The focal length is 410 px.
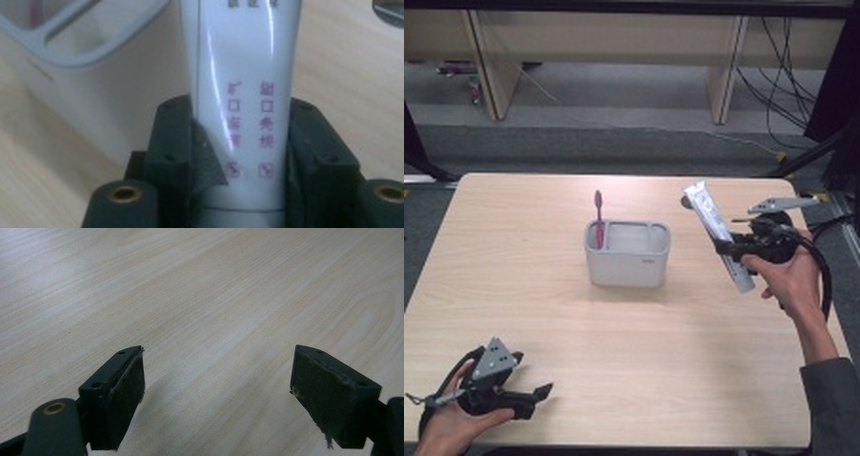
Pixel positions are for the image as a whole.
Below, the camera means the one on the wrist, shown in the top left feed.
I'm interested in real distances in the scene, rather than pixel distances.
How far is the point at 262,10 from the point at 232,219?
4.3 cm

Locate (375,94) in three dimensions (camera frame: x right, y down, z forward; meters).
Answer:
(0.122, -0.014, 0.287)

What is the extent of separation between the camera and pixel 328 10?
334mm

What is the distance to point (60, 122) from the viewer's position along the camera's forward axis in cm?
29.9

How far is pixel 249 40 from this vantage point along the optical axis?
0.262ft

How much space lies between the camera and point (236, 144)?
0.280ft

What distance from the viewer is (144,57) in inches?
7.64

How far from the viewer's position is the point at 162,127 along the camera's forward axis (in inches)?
3.41

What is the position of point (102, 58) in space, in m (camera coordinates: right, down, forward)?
(-0.044, -0.024, 0.176)

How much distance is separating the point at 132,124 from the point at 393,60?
0.664 ft

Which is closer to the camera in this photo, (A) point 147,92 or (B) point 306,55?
(A) point 147,92

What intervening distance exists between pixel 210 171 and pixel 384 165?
0.683 ft

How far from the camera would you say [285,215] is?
87mm

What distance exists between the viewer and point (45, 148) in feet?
0.948

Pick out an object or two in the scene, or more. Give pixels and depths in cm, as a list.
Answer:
- tube (240, 36): 7.9 cm

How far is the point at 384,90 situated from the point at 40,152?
0.812 ft

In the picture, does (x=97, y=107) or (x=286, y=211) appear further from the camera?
(x=97, y=107)
